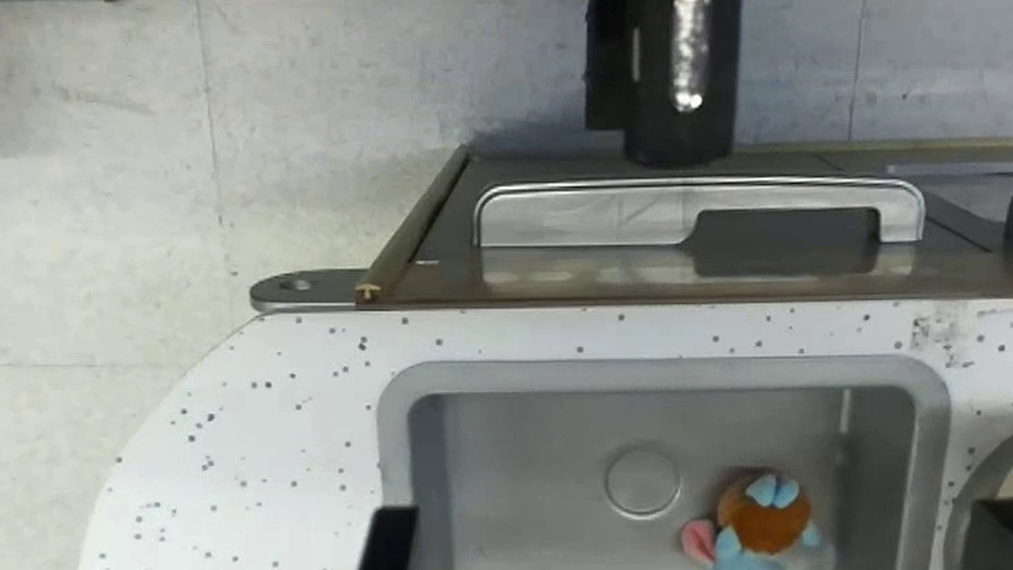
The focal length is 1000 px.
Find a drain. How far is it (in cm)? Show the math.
Position in the image: (641, 479)
Opposite edges: (608, 498), (674, 465)
Apparent span = sqrt((674 - 608)^2 + (498 - 465)^2) = 74 px
Actual span ≈ 4.0 cm
Depth = focal length * actual span / apparent span = 1000 * 4.0 / 74 = 54.1 cm
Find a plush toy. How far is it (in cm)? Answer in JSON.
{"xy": [738, 547], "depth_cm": 53.9}
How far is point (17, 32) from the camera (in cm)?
102.5
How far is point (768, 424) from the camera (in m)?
0.52
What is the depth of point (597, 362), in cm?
45.0
